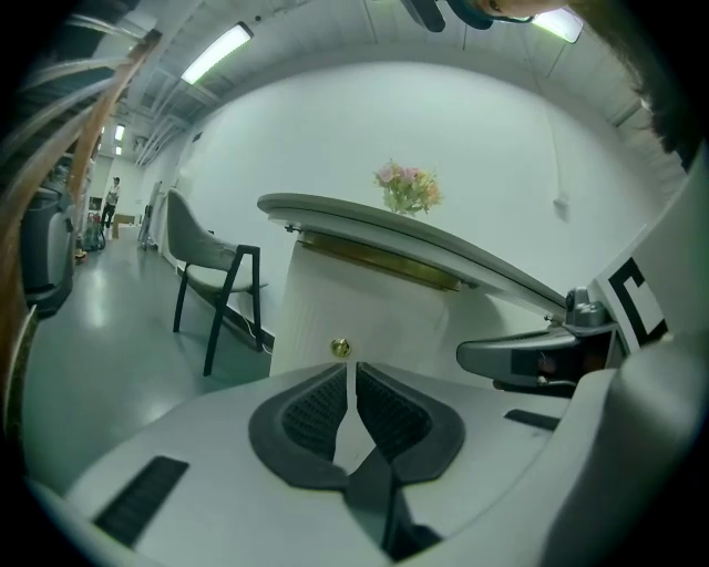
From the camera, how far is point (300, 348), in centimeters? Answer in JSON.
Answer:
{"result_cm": 26.3}
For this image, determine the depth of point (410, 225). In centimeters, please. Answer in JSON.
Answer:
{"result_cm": 14.0}
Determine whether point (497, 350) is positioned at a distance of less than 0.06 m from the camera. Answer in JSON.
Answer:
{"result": false}
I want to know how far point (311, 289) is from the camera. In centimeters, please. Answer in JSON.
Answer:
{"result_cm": 25.8}
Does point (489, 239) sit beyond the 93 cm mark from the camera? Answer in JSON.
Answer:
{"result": false}
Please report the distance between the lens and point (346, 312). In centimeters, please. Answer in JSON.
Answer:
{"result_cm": 24.5}
